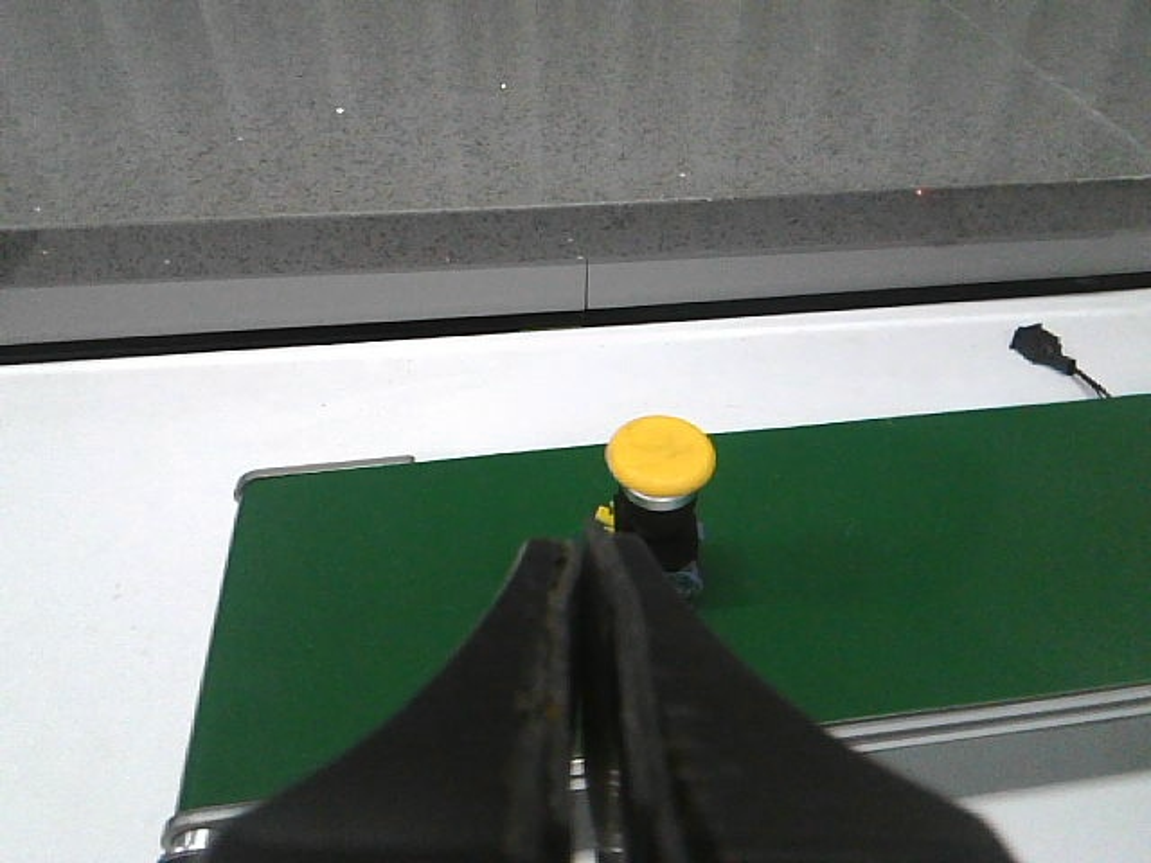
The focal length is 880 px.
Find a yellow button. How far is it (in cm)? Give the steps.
Location: (660, 457)
Edges: (606, 456), (714, 456)
Span in pixels = 714 - 606 = 108 px
Physical span ≈ 3.6 cm
Depth = focal length * physical span / span in pixels = 880 * 3.6 / 108 = 29.3 cm
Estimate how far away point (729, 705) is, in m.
0.07
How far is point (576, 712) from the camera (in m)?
0.10
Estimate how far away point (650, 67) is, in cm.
71.0
